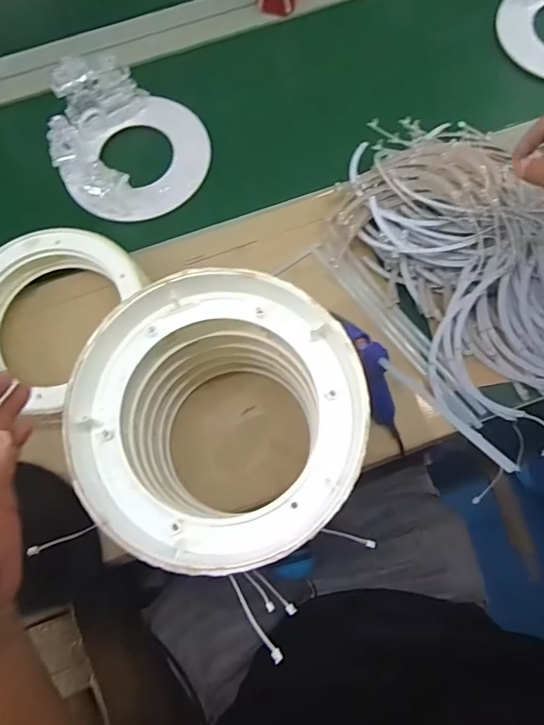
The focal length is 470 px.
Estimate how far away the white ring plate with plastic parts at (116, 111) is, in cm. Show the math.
Edge pixels: (114, 57), (114, 222)
Actual size ~ 20.9 cm
Apparent size = 222 - 57 = 165 px
Distance from the camera = focal length * actual size / apparent size = 470 * 20.9 / 165 = 59.5 cm
